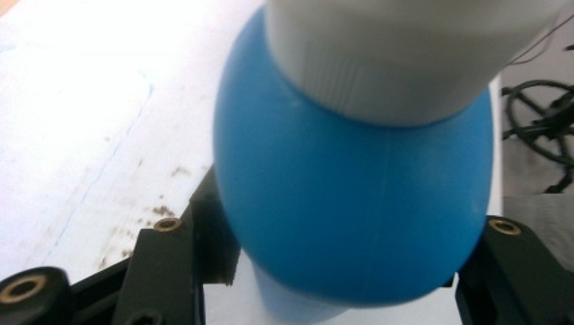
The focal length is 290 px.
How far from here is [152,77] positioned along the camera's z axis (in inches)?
10.57

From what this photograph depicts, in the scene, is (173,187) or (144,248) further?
(173,187)

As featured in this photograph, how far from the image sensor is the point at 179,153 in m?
0.23

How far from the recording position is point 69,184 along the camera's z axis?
22.0 centimetres

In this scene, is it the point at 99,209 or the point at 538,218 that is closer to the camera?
the point at 99,209

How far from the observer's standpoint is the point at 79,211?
210mm

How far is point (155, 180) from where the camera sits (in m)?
0.22

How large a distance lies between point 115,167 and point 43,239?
6.6 centimetres

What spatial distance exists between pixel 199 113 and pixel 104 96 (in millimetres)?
88

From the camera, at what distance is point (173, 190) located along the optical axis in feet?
0.72

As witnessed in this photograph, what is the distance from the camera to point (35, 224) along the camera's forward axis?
0.21 metres

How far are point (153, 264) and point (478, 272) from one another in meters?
0.07

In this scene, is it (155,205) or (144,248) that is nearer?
(144,248)

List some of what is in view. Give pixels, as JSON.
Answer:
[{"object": "bottle", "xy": [352, 197]}]

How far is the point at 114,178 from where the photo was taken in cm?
22.3

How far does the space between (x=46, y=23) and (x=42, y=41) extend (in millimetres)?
26

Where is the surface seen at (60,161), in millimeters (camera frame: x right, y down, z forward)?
(-177, 0, 229)

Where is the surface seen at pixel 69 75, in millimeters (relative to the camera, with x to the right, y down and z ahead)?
(-200, -80, 269)
